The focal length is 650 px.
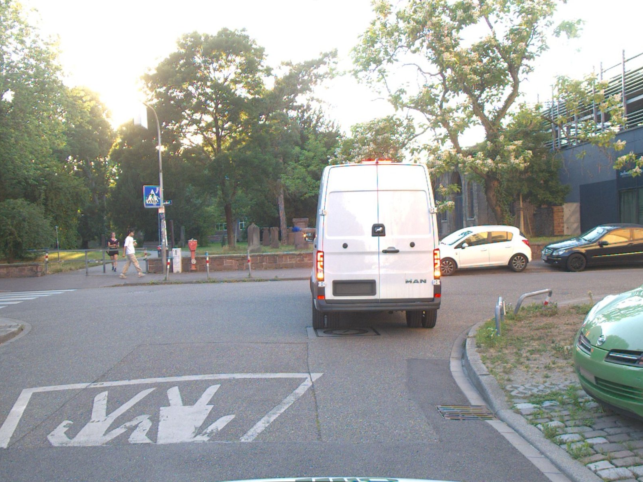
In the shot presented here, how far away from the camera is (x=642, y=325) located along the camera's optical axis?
16.3ft

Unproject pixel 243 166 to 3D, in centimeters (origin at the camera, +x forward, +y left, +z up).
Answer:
(4069, 488, 447)

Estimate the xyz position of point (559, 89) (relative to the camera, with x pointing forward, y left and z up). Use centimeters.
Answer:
(2593, -946, 576)

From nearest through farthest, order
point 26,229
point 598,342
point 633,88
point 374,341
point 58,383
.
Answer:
point 598,342
point 58,383
point 374,341
point 26,229
point 633,88

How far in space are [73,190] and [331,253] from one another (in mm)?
32236

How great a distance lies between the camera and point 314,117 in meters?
67.7

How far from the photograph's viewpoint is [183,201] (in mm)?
70014

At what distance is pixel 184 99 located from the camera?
134 feet

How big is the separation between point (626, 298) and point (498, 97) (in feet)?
79.6

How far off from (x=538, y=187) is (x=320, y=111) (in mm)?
34736

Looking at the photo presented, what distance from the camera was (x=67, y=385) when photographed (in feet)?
23.1

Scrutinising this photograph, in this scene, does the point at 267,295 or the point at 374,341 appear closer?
the point at 374,341

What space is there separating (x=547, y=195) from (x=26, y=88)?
86.4ft

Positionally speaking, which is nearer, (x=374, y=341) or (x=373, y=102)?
(x=374, y=341)

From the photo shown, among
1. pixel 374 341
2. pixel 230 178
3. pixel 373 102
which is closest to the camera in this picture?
pixel 374 341

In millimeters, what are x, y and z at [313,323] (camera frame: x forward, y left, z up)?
(11312, 134, -1364)

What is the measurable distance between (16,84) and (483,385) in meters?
26.2

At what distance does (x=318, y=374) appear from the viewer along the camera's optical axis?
739cm

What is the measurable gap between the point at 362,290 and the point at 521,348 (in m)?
2.55

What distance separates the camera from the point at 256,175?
41608 millimetres

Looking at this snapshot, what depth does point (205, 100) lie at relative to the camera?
41.2 m

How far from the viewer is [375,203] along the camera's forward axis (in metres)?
9.74

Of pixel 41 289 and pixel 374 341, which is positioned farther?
pixel 41 289
